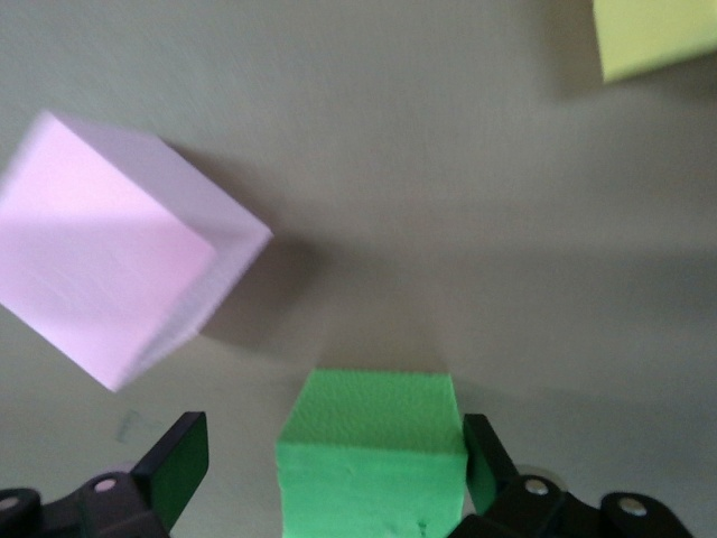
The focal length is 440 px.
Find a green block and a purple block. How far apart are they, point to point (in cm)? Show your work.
Green block: pixel (372, 456), depth ≈ 13.3 cm
Purple block: pixel (126, 247), depth ≈ 12.5 cm
Offset across the image ≈ 9.6 cm
Depth offset = 13.3 − 12.5 = 0.8 cm
Distance = √(offset across the image² + depth offset²) = √(9.6² + 0.8²) = 9.6 cm
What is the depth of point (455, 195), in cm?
17.1
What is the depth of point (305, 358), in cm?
19.0
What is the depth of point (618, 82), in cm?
15.8
